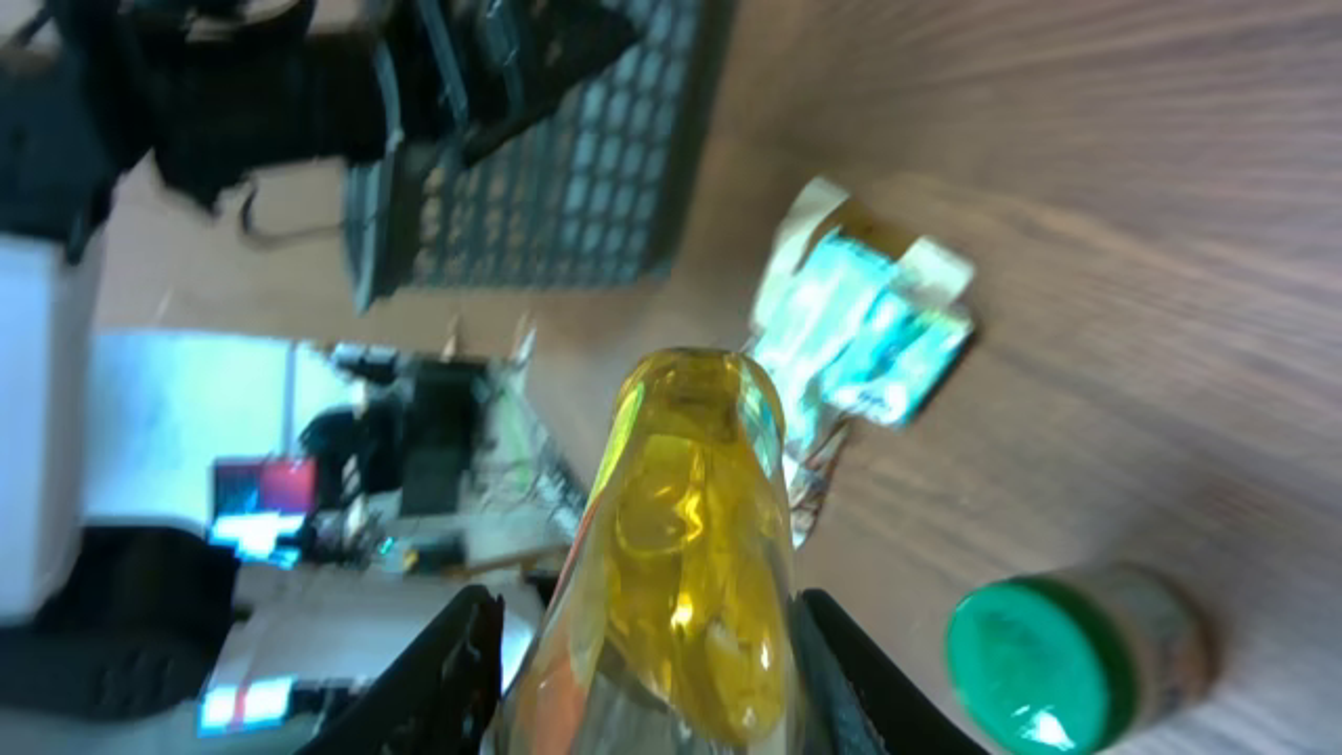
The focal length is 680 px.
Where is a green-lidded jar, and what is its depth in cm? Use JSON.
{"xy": [1078, 661], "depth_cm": 23.8}
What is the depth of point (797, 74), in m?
0.515
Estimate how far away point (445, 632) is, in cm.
7.8
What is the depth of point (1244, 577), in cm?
26.6
